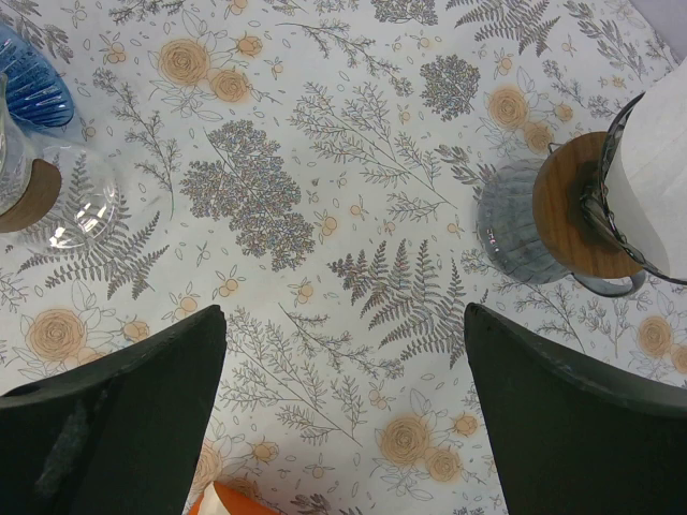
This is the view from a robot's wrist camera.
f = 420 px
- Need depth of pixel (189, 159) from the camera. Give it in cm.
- 34.0 cm
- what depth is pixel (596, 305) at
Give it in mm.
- 395 mm
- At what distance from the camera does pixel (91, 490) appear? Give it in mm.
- 72 mm
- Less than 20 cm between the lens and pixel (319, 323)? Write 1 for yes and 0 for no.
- 0
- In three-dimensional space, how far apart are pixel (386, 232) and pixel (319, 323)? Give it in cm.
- 9.7 cm
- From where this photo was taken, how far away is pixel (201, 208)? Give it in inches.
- 13.4 in
